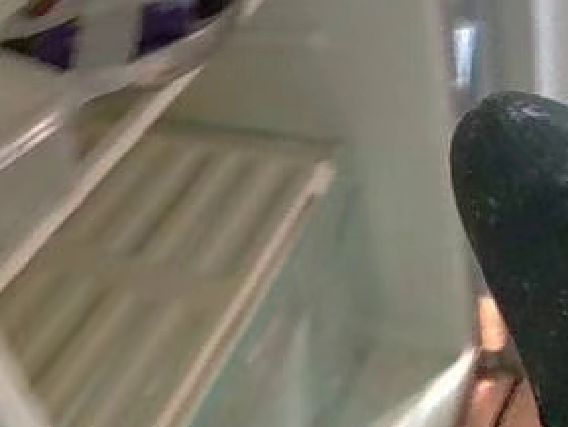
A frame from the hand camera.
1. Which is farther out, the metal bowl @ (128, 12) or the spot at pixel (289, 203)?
spot at pixel (289, 203)
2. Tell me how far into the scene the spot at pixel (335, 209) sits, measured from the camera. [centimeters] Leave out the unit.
63.9
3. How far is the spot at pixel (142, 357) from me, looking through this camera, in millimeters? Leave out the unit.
498
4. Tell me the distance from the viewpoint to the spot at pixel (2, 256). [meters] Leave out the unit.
0.338
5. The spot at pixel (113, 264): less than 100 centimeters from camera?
Yes.
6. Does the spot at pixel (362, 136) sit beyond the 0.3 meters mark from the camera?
Yes.
